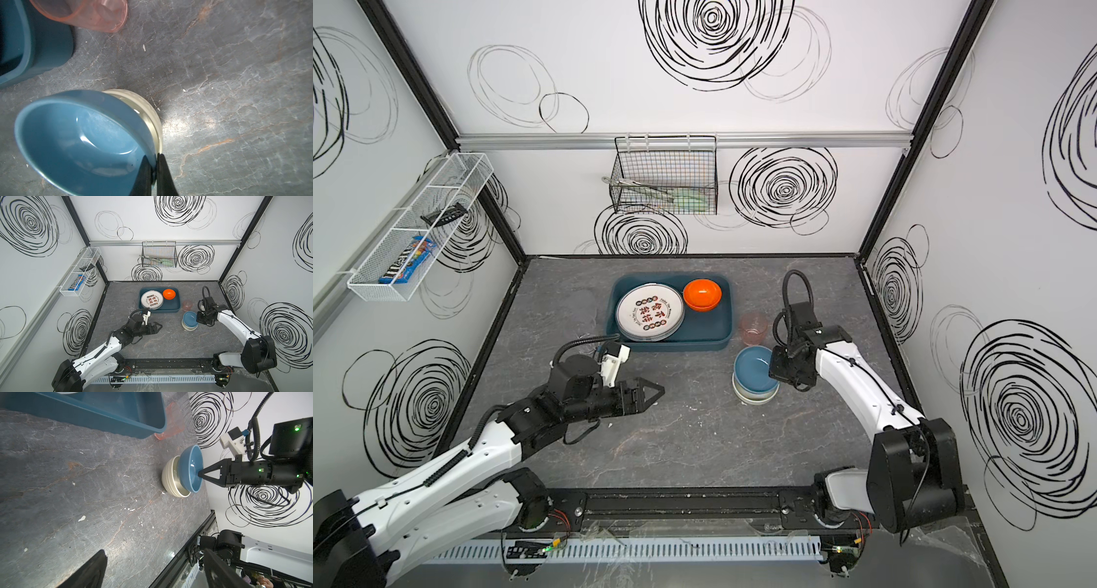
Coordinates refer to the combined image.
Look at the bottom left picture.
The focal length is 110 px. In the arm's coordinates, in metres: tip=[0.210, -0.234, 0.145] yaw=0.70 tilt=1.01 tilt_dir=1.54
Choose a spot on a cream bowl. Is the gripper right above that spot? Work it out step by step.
Cream bowl: at (169, 477)
Spot straight below the gripper: (94, 537)
Offset right in the picture ≈ 0.151 m
Offset up in the picture ≈ 0.126 m
Picture right, in the arm's axes = (cos(yaw), sin(yaw)) = (cos(0.70), sin(0.70)) = (0.765, 0.644)
Picture up, in the arm's axes = (-sin(yaw), cos(yaw)) = (-0.644, 0.765)
Move = offset right × picture right + offset up × picture up = 0.151 × (0.765, 0.644) + 0.126 × (-0.644, 0.765) = (0.034, 0.194) m
Goal = tip + move = (0.210, -0.234) + (0.034, 0.194) = (0.244, -0.040) m
Length of the move = √(0.034² + 0.194²) = 0.197 m
Lined up (within 0.02 m)? 0.197 ≥ 0.02, so no
